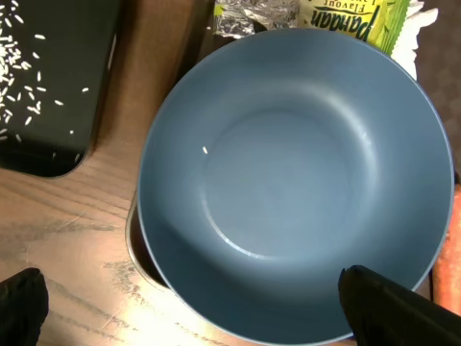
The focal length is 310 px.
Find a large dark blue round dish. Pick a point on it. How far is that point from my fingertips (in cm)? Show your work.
Where the fingertips would meet: at (188, 284), depth ≈ 9.5 cm
Large dark blue round dish: at (297, 182), depth ≈ 24.2 cm
Ahead = object depth − fingertip depth = 24.2 − 9.5 = 14.7 cm
Right of the fingertips ≈ 8.3 cm
Down from the fingertips ≈ -2.7 cm
Straight-line distance = √(ahead² + right² + down²) = √(14.7² + 8.3² + (-2.7)²) = 17.1 cm
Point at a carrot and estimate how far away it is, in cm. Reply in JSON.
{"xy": [454, 265], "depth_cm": 23.1}
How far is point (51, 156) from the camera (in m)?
0.235
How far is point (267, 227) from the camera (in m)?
0.243
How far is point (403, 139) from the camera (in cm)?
21.4
